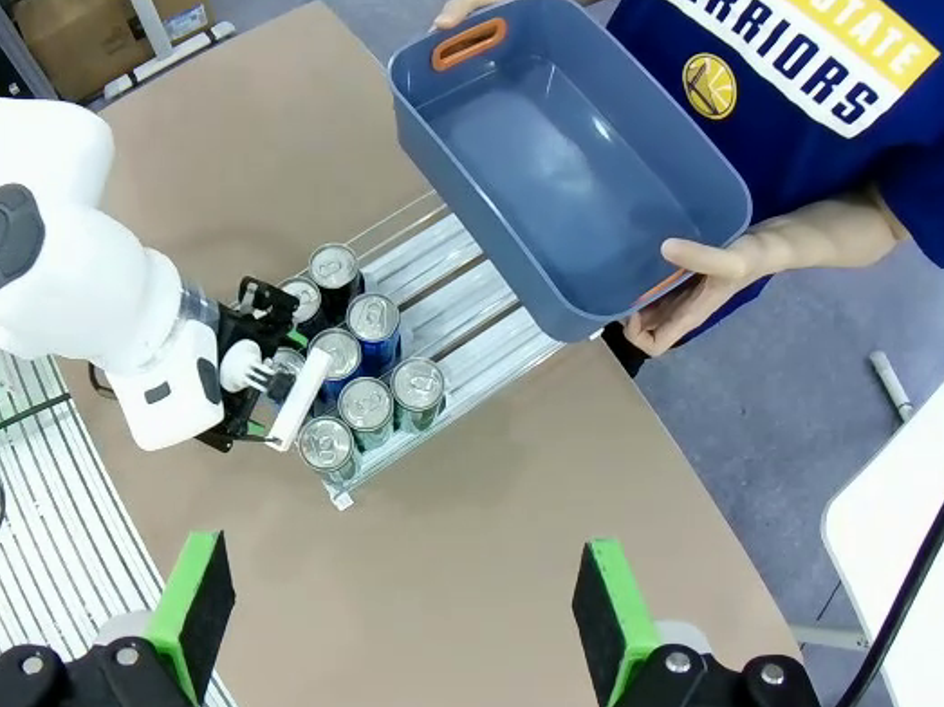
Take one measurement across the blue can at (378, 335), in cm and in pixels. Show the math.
Real size: about 4.4 cm
Edges: (354, 335), (399, 335)
Size in the image = 399 - 354 = 45 px
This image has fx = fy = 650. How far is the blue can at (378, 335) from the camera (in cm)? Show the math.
Depth = focal length * real size / size in the image = 650 * 4.4 / 45 = 63.6 cm
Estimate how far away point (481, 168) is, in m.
0.564
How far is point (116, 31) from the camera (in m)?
1.724
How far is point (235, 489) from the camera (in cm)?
72.8
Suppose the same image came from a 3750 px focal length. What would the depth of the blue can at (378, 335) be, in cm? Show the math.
Depth = focal length * real size / size in the image = 3750 * 4.4 / 45 = 366.7 cm
